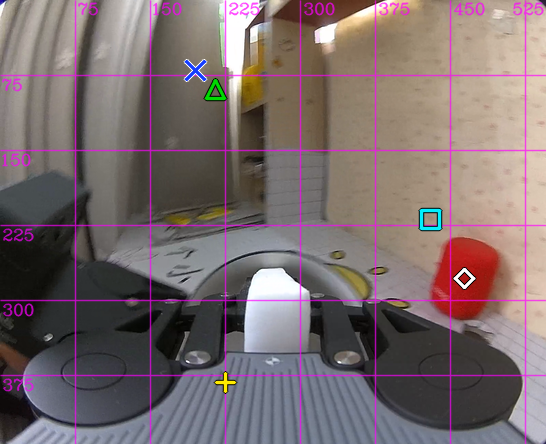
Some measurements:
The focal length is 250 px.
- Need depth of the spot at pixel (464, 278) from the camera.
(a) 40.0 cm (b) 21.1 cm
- b
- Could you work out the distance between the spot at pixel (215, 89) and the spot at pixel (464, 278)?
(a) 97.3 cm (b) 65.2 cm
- b
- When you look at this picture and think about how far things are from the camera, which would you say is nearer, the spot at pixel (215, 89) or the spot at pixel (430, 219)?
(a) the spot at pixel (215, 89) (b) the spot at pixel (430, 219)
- b
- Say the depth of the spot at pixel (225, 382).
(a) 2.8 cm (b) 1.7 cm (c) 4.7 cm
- c
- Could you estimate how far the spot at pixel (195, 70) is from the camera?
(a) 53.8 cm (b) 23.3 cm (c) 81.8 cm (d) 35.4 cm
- a
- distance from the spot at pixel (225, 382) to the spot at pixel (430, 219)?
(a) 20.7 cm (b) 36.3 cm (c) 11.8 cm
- b
